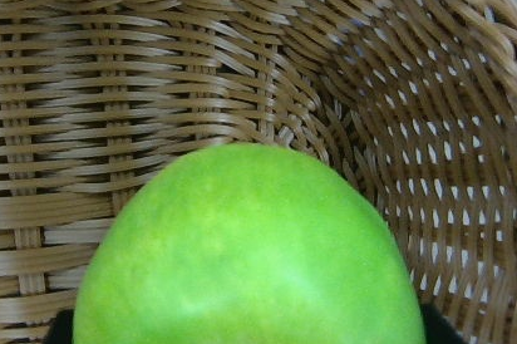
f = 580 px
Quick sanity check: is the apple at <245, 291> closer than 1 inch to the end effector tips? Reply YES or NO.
NO.
